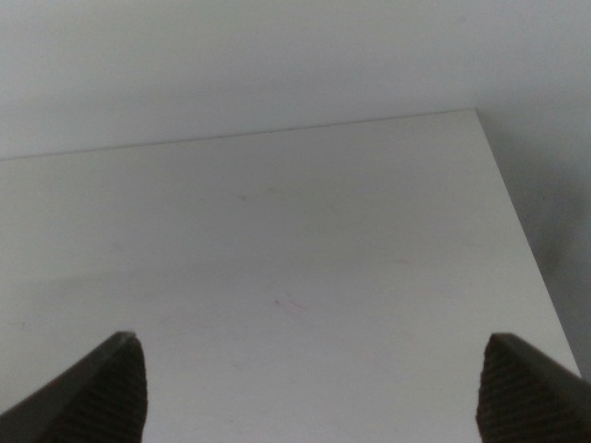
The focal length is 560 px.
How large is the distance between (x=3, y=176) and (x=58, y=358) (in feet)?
0.828

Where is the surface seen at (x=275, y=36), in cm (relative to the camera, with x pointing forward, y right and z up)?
(53.9, -2.0, 17.9)

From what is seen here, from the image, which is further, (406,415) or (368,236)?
(368,236)

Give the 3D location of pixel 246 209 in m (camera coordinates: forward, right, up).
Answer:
(0.560, -0.049, 0.012)

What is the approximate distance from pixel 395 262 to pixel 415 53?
8.52 inches

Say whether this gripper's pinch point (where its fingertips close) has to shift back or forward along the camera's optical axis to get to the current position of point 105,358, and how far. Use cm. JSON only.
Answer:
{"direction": "back", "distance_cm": 2.0}

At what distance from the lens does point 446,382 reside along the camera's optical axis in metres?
0.440

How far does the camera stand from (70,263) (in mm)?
531

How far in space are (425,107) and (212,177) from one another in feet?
0.810

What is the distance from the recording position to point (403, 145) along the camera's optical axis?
0.600 m

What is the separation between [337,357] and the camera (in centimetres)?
45.8

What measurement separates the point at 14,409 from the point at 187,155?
546 millimetres

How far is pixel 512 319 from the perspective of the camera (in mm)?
468

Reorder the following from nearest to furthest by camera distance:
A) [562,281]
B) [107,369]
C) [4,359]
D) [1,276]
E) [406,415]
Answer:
[107,369] < [406,415] < [4,359] < [1,276] < [562,281]

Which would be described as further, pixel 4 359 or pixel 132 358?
pixel 4 359

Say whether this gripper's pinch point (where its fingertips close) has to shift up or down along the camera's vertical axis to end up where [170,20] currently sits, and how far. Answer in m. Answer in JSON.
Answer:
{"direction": "up", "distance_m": 0.221}

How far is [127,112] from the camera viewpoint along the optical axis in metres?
0.598

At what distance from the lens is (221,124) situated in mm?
617

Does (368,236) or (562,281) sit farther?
(562,281)

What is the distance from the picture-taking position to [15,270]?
53.1cm

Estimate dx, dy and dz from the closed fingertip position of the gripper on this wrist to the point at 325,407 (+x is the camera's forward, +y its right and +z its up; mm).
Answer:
(314, 20, -112)

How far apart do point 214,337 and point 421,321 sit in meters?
0.176

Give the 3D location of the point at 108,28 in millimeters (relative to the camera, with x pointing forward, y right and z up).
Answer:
(523, -176, 182)

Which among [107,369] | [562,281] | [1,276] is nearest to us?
[107,369]

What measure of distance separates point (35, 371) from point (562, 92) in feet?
1.957

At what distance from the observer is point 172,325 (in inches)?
19.05

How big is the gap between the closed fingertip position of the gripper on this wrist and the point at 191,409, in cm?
35.0
